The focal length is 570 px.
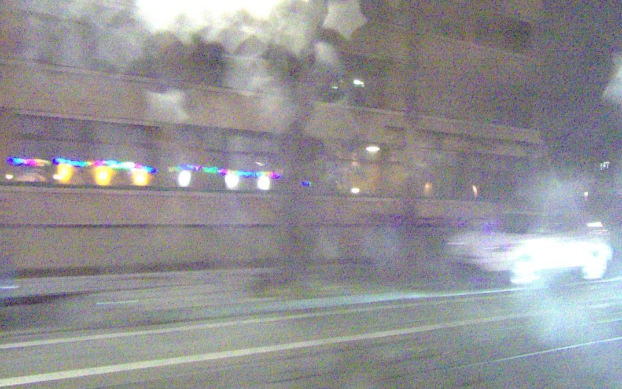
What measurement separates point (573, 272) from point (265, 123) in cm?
1435

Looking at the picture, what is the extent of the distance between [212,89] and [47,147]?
22.7ft

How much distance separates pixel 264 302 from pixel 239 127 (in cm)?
1619

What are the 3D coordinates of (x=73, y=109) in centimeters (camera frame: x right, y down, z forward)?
(-873, -299, 2047)

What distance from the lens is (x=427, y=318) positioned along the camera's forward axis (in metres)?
8.11

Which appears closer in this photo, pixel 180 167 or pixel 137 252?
pixel 137 252

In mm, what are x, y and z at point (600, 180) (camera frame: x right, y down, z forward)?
(8001, -372, 16291)

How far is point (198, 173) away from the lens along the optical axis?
23563 millimetres

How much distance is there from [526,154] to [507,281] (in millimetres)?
24418

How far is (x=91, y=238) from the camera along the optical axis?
480 inches

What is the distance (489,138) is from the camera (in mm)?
33464

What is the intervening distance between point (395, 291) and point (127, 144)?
14640 mm

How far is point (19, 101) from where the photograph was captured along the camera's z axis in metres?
19.5

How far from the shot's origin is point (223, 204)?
2381 centimetres

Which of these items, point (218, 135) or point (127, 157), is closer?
point (127, 157)

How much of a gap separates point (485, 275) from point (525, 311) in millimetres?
4765

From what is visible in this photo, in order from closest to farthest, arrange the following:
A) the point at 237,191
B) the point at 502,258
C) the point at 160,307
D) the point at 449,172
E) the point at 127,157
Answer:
the point at 160,307 < the point at 502,258 < the point at 127,157 < the point at 237,191 < the point at 449,172

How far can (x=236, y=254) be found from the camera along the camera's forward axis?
14204mm

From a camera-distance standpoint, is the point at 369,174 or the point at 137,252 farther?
the point at 369,174

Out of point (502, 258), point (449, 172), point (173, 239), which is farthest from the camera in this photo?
point (449, 172)

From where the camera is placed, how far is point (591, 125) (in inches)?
655

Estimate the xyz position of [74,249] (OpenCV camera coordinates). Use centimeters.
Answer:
(-509, 114, 1197)

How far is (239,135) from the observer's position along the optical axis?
24928mm
